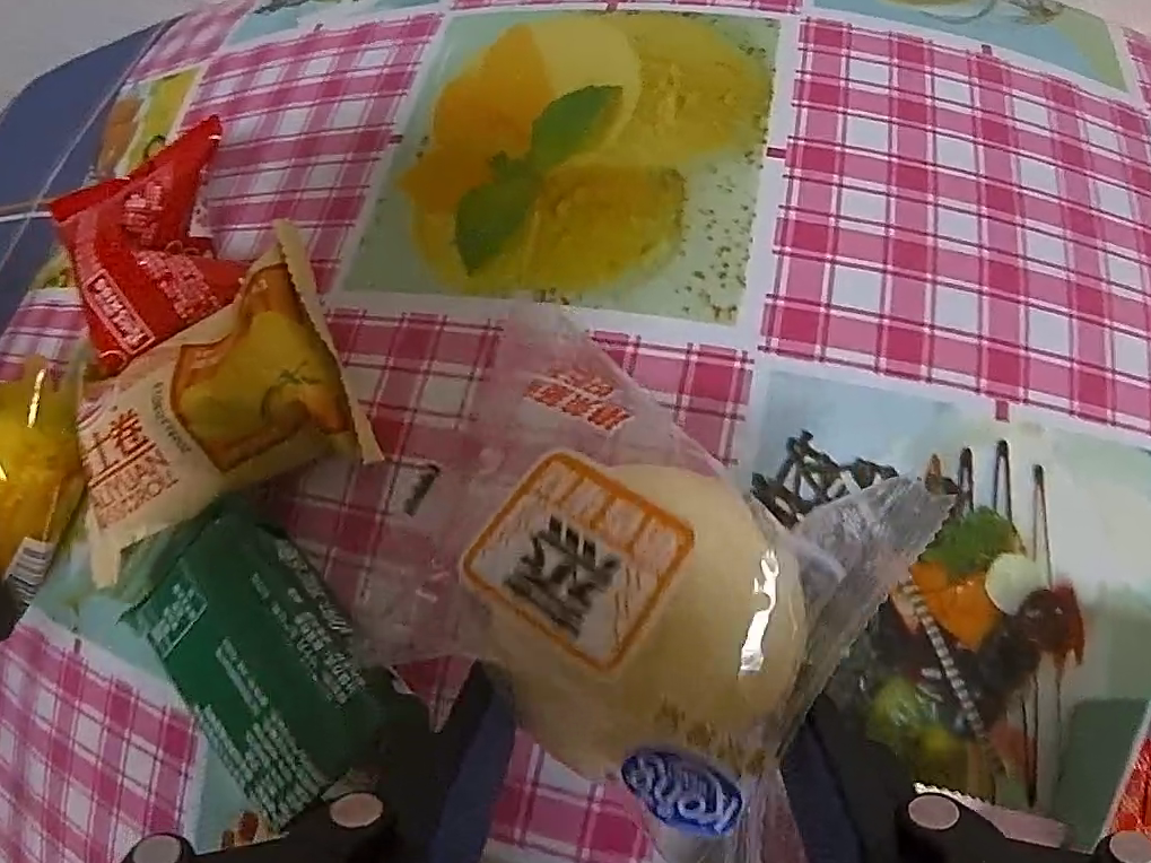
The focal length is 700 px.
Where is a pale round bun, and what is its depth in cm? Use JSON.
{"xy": [714, 665], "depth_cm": 9.5}
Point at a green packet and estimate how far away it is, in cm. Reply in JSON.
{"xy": [237, 615], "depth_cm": 13.3}
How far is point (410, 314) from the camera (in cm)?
17.7
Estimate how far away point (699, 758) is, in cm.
9.5
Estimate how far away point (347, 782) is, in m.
0.123
